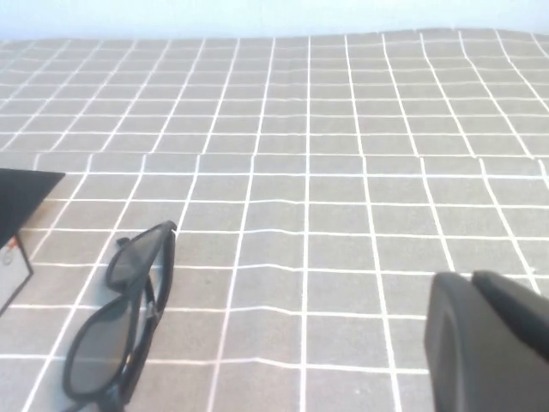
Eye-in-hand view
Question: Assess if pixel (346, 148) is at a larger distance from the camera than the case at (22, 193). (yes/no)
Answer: yes

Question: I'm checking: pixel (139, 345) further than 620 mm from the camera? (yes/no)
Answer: no

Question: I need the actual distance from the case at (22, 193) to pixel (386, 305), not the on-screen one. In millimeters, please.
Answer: The distance is about 266 mm.

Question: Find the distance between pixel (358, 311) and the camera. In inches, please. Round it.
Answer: 13 in from the camera.

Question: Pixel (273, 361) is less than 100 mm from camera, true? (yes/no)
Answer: no

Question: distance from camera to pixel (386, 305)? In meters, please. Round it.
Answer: It's roughly 0.33 m from the lens.

